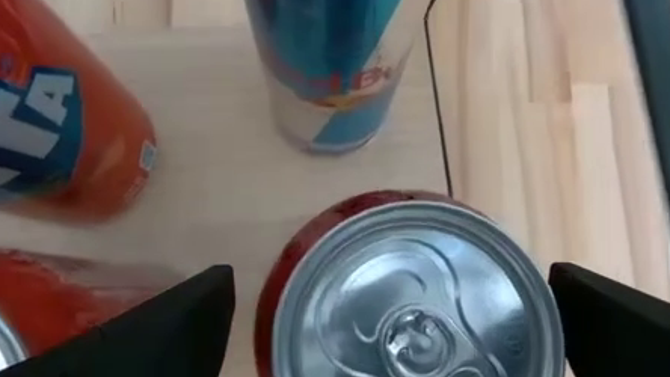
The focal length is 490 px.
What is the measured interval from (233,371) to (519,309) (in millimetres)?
147

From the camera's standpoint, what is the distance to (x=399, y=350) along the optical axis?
9.0cm

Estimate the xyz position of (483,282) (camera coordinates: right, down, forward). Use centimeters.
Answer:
(2.9, 1.8, 9.3)

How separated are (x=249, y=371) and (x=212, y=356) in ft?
0.395

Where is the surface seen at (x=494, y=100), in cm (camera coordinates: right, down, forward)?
(9.2, -5.1, 28.1)

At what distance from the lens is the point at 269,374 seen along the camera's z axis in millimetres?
89

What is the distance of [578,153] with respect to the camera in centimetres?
27.7

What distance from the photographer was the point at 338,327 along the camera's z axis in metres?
0.091

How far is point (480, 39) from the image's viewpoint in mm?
288

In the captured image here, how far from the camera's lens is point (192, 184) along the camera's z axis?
22.0cm

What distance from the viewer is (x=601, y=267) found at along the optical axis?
26.4cm

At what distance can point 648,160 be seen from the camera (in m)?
0.277

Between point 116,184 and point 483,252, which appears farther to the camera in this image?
point 116,184

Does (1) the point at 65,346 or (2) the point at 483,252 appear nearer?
(1) the point at 65,346

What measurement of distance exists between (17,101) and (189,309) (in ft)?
0.259

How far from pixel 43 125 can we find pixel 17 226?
0.103 m

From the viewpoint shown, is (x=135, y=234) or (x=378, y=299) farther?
(x=135, y=234)
